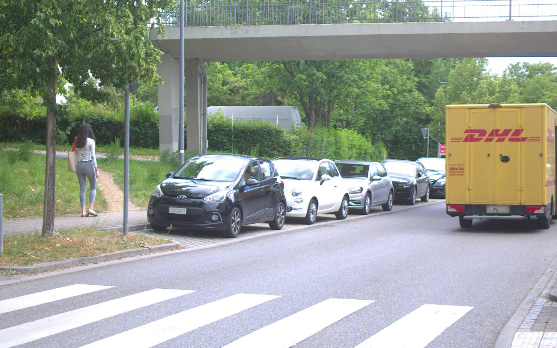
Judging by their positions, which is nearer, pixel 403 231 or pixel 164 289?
pixel 164 289

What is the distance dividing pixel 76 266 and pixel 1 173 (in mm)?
9874

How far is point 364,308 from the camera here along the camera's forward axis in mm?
9610

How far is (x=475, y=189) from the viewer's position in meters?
20.6

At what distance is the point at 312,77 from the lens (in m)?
40.9

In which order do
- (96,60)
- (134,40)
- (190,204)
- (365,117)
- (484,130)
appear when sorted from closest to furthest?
(134,40) < (96,60) < (190,204) < (484,130) < (365,117)

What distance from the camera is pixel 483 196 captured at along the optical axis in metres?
20.5

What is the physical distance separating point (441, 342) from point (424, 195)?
2585cm

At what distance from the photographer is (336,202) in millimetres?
23187

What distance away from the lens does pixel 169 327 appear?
848 centimetres

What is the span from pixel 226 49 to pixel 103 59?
17434mm

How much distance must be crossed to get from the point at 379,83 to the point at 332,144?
19.8 ft

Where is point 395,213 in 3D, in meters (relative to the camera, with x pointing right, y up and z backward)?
(3.43, -1.22, -28.59)

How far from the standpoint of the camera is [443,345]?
7.81 meters

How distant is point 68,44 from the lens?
13.4 m

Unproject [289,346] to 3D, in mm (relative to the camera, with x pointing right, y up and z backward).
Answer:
(102, -1352, -7683)

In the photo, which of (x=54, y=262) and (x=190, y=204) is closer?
(x=54, y=262)

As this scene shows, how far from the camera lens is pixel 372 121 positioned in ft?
184

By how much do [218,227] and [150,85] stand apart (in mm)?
3533

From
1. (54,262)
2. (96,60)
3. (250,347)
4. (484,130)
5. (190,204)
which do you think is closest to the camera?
(250,347)

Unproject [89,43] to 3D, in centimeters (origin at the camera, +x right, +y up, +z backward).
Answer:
(-270, 183, -1434)

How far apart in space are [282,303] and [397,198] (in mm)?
19368

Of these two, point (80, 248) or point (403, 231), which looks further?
point (403, 231)
